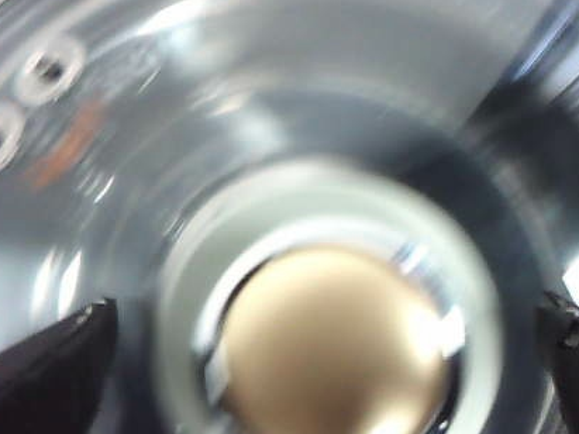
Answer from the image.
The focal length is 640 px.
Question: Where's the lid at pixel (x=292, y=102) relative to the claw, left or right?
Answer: left

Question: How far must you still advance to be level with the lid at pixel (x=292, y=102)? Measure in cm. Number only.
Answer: 8.1

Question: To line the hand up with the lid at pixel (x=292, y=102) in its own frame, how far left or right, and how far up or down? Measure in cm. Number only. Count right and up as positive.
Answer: (-1.1, 2.7)

